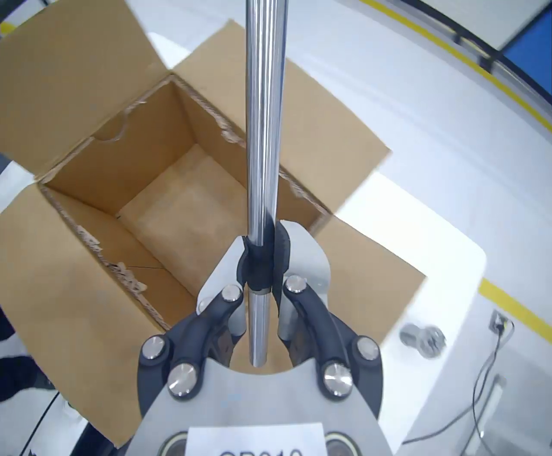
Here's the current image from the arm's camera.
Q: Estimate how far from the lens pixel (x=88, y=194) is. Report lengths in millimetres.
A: Approximately 307 mm.
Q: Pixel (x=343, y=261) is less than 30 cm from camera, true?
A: Yes
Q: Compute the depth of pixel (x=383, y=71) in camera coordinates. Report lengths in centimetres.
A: Looks like 132.0 cm.
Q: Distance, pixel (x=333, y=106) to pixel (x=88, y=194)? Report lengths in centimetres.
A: It's about 38.1 cm.
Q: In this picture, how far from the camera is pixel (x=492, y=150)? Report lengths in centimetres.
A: Roughly 127.5 cm.
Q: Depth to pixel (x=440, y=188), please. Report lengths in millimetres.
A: I'd say 1183 mm.
